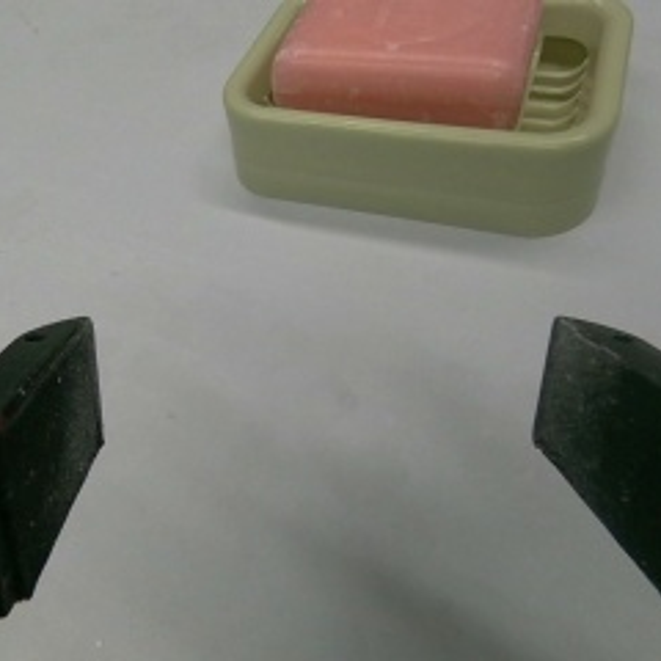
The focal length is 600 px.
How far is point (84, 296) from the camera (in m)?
0.204
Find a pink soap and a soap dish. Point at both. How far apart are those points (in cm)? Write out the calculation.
Pink soap: at (417, 61), depth ≈ 17.4 cm
Soap dish: at (491, 180), depth ≈ 17.4 cm
Offset in the image plane ≈ 4.1 cm
Depth offset = 17.4 − 17.4 = 0.0 cm
Total distance = √(offset in the image plane² + depth offset²) = √(4.1² + 0.0²) = 4.1 cm
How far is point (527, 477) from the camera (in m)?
0.144
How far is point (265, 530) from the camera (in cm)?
14.7
